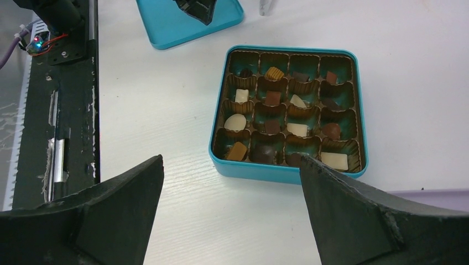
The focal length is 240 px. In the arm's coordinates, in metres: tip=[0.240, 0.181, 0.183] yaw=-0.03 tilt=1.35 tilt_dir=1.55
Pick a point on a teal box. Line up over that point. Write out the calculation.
Teal box: pixel (328, 91)
Where the gripper would land: (239, 206)
Gap right in the picture ≈ 0.129 m
Gap up in the picture ≈ 0.150 m
Picture right, in the arm's axes = (cos(yaw), sin(yaw)) = (cos(-0.03), sin(-0.03)) = (1.000, -0.030)
Picture up, in the arm's axes = (-sin(yaw), cos(yaw)) = (0.030, 1.000)
Move = gap right · picture right + gap up · picture up = 0.129 · (1.000, -0.030) + 0.150 · (0.030, 1.000) = (0.134, 0.146) m
Target = tip + move = (0.240, 0.181) + (0.134, 0.146) = (0.374, 0.327) m
Length of the move = √(0.134² + 0.146²) = 0.198 m
Lined up before moving (within 0.02 m)? 0.198 ≥ 0.02, so no
